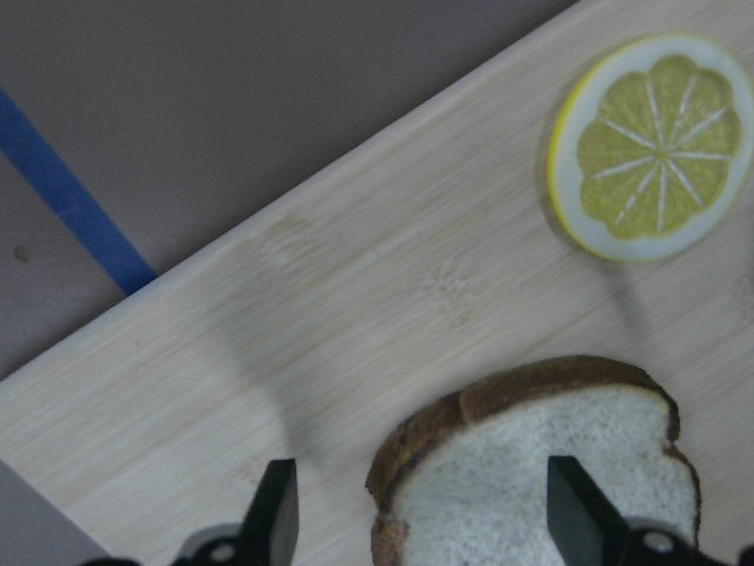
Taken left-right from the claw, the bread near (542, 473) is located 3.6 cm right.
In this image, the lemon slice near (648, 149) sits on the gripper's right.
